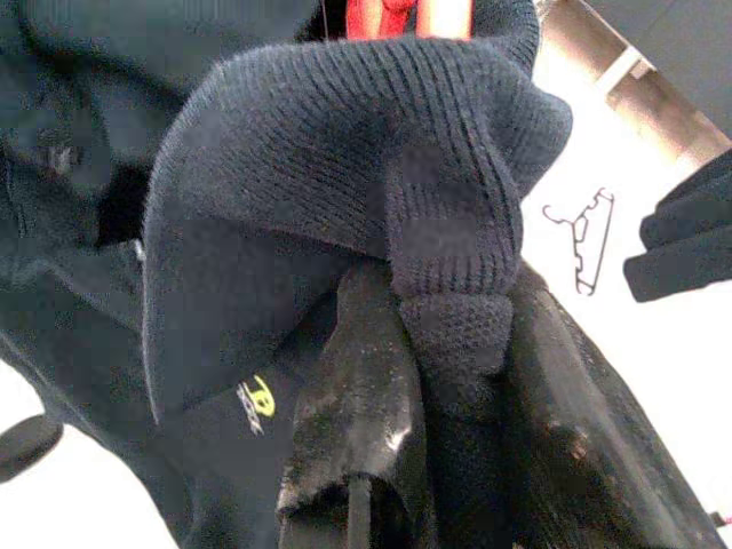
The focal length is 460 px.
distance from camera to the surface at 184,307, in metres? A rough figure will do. 0.10 metres
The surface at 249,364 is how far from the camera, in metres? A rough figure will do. 0.13 metres
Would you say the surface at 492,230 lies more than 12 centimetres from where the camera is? no
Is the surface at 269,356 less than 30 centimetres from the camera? yes
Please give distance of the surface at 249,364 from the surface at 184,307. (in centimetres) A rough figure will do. 3 centimetres
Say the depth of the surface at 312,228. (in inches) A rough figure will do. 3 inches
